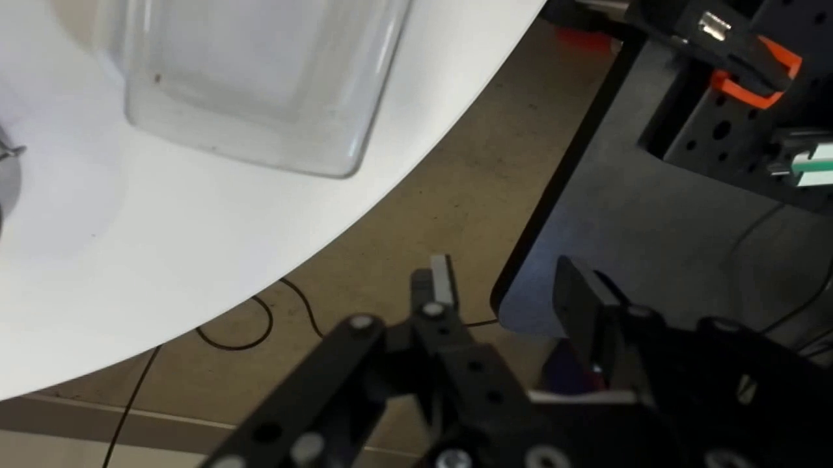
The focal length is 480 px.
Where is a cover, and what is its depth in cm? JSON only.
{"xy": [241, 97], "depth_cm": 22.3}
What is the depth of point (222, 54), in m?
0.21
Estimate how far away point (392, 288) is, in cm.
131.2
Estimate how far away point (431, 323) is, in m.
0.12
